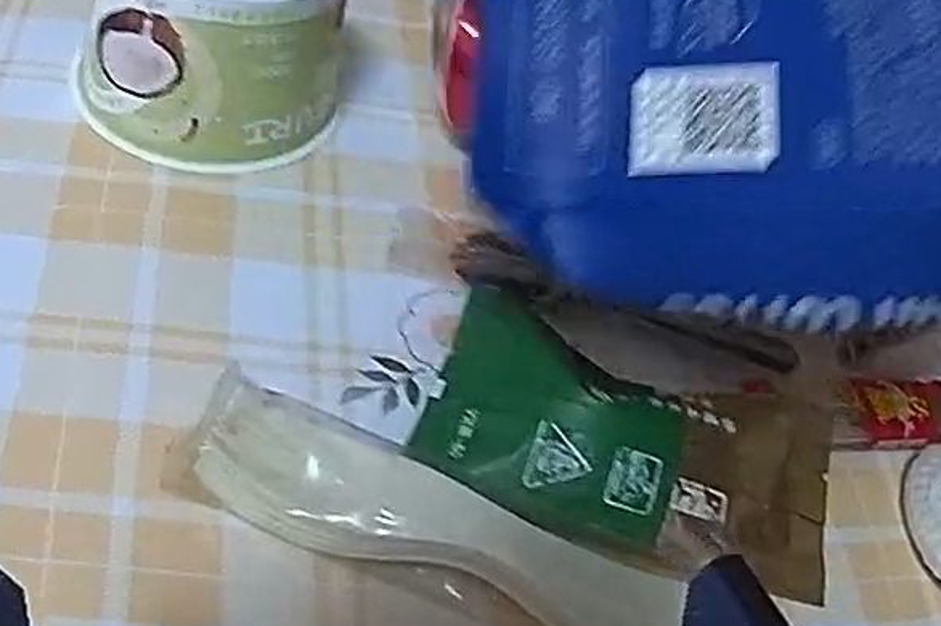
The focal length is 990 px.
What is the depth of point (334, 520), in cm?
20.0
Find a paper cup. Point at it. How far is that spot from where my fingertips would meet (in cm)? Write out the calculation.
Where the fingertips would meet: pixel (347, 560), depth ≈ 13.1 cm
Paper cup: pixel (217, 15), depth ≈ 24.9 cm
Ahead = object depth - fingertip depth = 24.9 - 13.1 = 11.8 cm
Right of the fingertips ≈ -3.4 cm
Down from the fingertips ≈ -11.0 cm
Distance = √(ahead² + right² + down²) = √(11.8² + (-3.4)² + (-11.0)²) = 16.5 cm
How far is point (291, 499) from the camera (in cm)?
20.0
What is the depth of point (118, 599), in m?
0.189
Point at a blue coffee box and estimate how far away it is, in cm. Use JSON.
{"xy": [798, 65], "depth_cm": 16.7}
